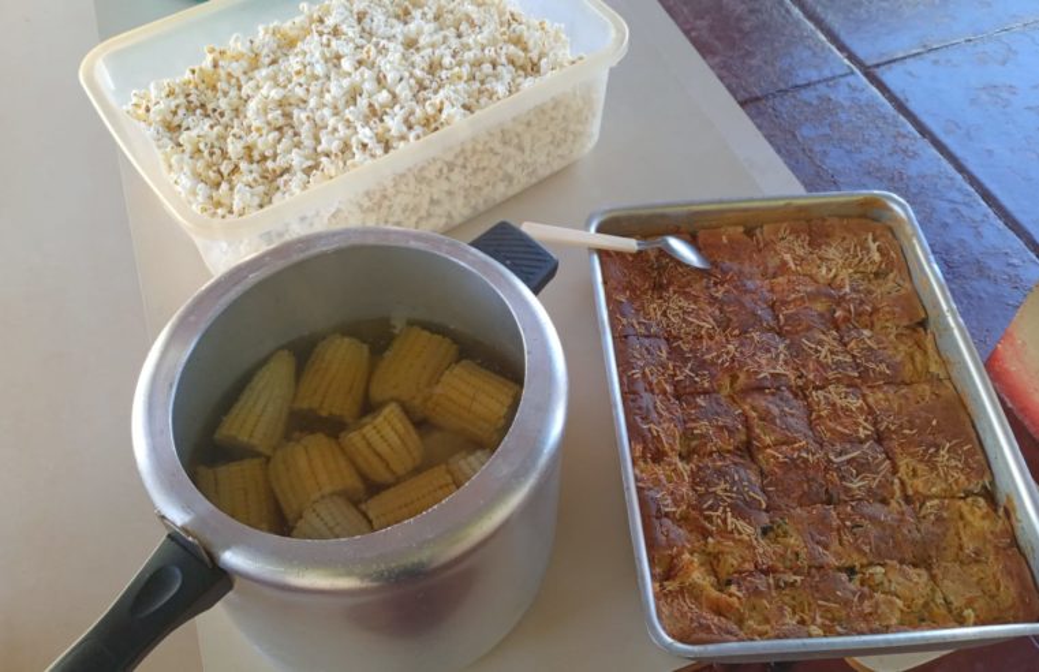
The real width of the container rim at [393, 540] is roughly 221 millimeters.
The pot handle at [518, 254] lies at roughly 739 millimeters from the camera.
The boiled corn cob at [261, 407] appears at a camera distance of 702 millimeters.
The container rim at [393, 540] appears at a camera distance of 582 millimeters.
